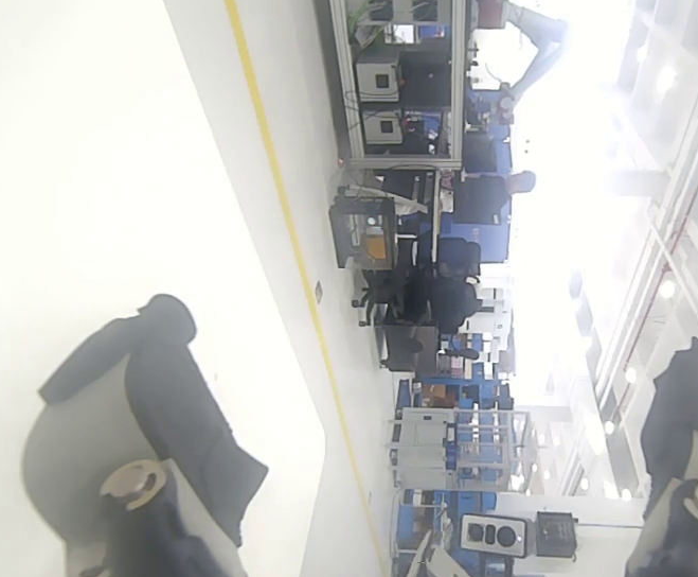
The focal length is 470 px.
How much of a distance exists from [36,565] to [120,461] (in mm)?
307

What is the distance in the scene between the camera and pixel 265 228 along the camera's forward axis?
2.323 metres

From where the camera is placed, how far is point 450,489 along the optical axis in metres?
5.764

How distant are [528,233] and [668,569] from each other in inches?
261.79

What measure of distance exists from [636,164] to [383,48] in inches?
180.64

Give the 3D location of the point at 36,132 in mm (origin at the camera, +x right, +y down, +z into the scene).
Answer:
(-180, -91, 343)

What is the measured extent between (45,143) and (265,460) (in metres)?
0.446

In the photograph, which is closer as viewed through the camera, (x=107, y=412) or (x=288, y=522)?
(x=107, y=412)

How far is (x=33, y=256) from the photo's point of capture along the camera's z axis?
33.7 centimetres

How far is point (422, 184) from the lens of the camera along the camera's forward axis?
3657 millimetres

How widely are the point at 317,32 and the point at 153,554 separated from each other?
10.640 feet

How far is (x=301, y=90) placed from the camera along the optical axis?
2710mm

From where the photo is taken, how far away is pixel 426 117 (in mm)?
3176

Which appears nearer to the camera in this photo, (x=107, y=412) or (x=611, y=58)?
(x=107, y=412)

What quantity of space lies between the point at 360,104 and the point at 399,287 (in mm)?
1591

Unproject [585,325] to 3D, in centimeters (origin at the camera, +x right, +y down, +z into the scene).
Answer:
(367.1, 56.8, 663.0)

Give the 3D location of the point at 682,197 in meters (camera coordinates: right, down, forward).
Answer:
(4.203, -1.136, 5.310)

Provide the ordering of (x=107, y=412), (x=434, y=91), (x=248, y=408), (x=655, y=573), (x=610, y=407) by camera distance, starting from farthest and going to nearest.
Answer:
(x=610, y=407), (x=434, y=91), (x=248, y=408), (x=107, y=412), (x=655, y=573)

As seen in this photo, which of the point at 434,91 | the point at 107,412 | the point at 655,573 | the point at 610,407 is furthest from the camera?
the point at 610,407

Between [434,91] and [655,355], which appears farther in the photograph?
[655,355]

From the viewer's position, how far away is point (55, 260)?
1.157 ft

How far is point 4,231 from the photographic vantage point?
32.1cm

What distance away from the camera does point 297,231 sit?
8.928 feet
